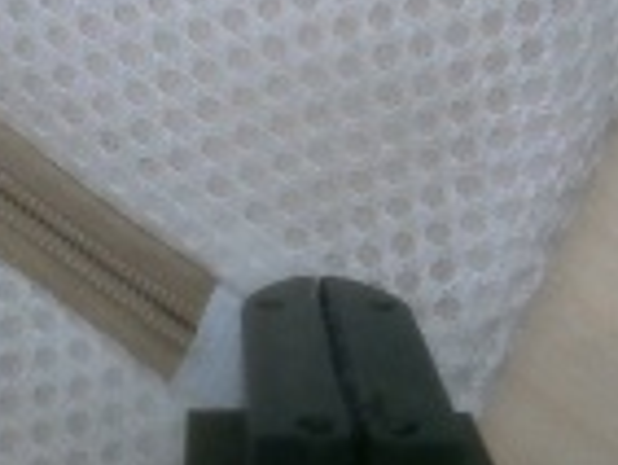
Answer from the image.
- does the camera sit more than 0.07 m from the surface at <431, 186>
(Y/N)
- Y
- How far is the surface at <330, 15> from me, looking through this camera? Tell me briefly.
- Close to 0.102 m.
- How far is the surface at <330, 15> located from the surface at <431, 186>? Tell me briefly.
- Close to 0.021 m.
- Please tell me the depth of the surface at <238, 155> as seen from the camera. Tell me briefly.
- I'd say 0.101 m.
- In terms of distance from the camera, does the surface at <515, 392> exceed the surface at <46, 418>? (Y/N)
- Y
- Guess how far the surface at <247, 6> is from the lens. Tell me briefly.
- Maybe 0.102 m.
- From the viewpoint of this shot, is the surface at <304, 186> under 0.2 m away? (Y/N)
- Y
